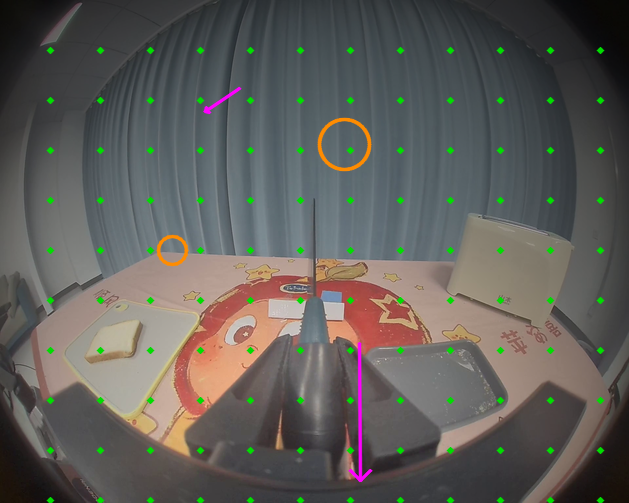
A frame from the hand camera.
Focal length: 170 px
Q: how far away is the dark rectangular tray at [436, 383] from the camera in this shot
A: 12.6 centimeters
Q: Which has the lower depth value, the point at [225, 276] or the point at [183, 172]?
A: The point at [225, 276]
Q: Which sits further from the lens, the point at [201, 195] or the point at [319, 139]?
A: The point at [201, 195]
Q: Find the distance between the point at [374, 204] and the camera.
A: 85.7 centimeters
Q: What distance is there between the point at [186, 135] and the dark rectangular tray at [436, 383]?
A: 150.5 centimeters
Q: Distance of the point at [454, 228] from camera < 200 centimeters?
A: Yes
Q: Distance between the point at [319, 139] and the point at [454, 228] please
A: 93.9 centimeters
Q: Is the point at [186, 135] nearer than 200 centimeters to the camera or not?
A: Yes
